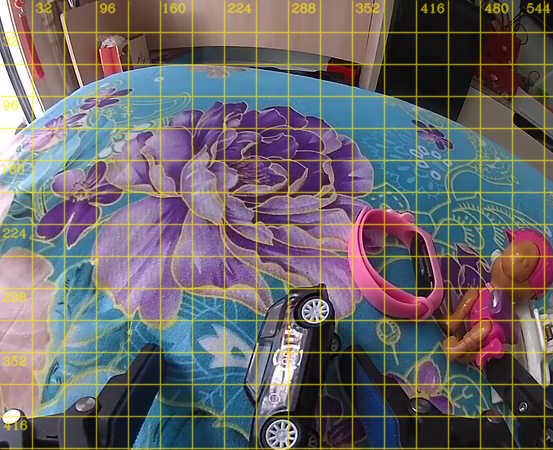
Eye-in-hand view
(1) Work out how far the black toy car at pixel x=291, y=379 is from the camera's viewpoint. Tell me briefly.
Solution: Around 7.8 centimeters.
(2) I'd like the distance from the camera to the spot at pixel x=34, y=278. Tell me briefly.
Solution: 11.8 centimeters.
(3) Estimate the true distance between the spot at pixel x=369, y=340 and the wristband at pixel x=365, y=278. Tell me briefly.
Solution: Looks like 2.9 centimeters.
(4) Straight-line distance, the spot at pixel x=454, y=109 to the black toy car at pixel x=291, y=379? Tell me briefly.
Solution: I get 128.3 centimeters.
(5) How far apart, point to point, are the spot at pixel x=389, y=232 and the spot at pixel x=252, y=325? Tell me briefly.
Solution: 9.6 centimeters or so.
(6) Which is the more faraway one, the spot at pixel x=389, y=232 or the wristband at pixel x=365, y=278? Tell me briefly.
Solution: I think the spot at pixel x=389, y=232.
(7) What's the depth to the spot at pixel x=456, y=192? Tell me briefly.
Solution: I'd say 19.4 centimeters.
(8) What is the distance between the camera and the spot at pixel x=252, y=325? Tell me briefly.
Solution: Around 11.7 centimeters.
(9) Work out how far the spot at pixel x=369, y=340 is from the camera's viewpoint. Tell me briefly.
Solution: It's roughly 11.7 centimeters from the lens.
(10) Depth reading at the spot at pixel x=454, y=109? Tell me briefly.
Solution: Its depth is about 95.3 centimeters.
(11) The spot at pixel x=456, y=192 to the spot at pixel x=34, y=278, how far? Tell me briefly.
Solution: approx 30.2 centimeters
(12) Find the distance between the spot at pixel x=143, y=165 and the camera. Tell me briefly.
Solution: It's about 18.4 centimeters away.
